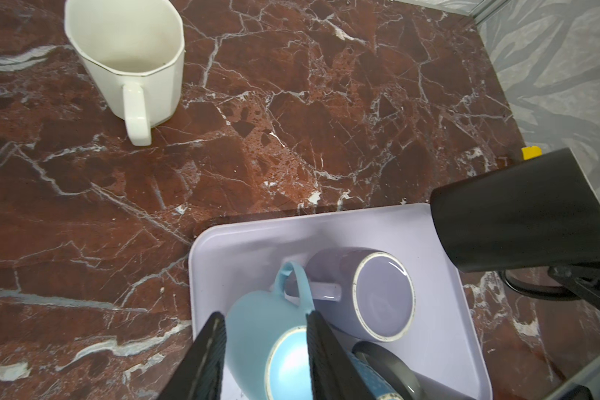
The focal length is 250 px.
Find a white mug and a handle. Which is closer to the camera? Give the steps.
White mug: pixel (124, 29), depth ≈ 23.5 cm
Handle: pixel (136, 116), depth ≈ 19.0 cm
Depths: 19.0 < 23.5
Closer: handle
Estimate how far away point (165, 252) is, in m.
0.263
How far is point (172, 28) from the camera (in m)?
0.219
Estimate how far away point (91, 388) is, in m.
0.217
